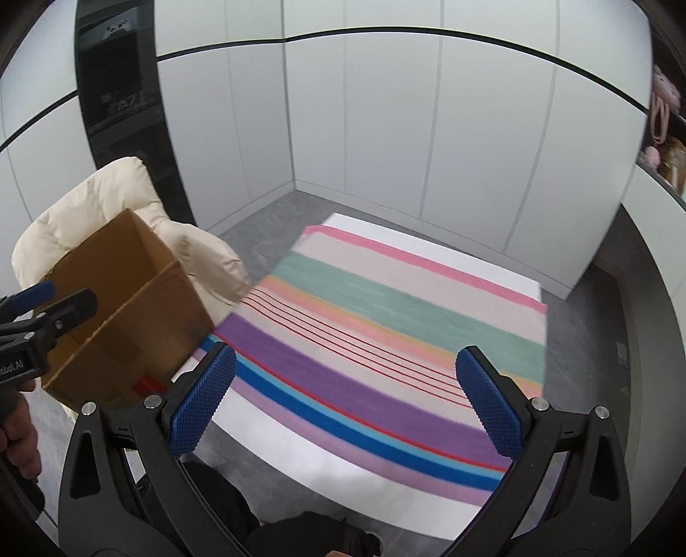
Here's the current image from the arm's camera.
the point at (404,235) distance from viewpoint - 23.9 in.
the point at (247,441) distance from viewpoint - 11.3 in.
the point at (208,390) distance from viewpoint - 3.2 in.
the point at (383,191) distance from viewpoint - 53.5 in.
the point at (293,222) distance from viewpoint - 57.7 in.
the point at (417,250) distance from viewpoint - 22.3 in.
